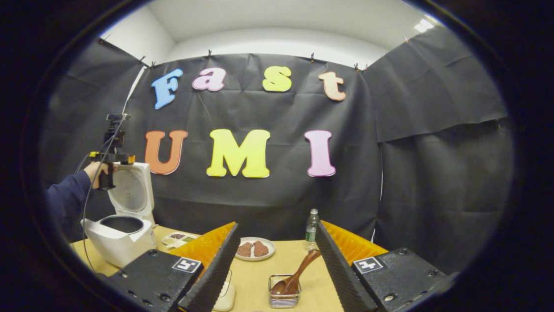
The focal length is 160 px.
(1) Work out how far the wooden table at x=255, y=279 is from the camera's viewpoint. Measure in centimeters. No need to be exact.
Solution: 36
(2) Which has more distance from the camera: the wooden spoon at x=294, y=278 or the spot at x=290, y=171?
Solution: spot at x=290, y=171
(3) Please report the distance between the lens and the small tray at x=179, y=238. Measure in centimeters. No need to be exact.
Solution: 55
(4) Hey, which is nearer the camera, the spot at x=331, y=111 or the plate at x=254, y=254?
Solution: plate at x=254, y=254
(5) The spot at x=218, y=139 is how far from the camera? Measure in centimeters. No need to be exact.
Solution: 86
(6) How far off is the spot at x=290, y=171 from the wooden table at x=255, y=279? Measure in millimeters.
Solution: 638
